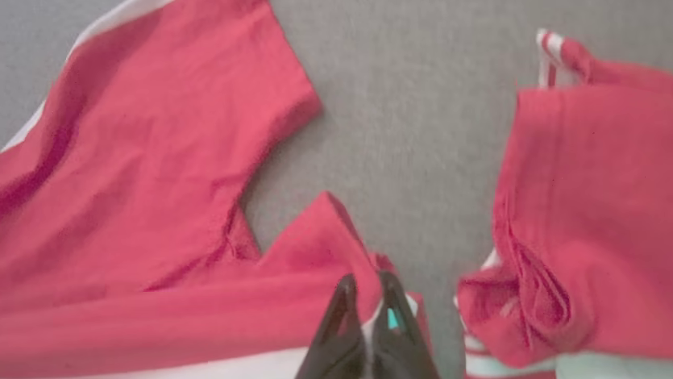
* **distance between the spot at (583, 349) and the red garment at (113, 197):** 26.3 cm
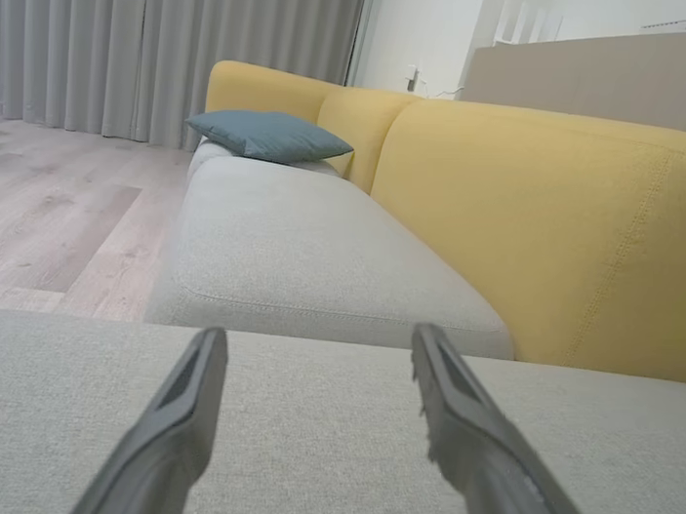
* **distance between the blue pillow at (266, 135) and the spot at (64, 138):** 206.2 cm
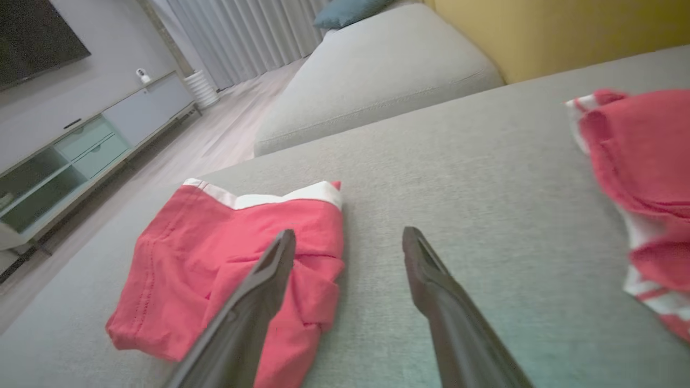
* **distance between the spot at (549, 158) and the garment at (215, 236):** 26.1 cm
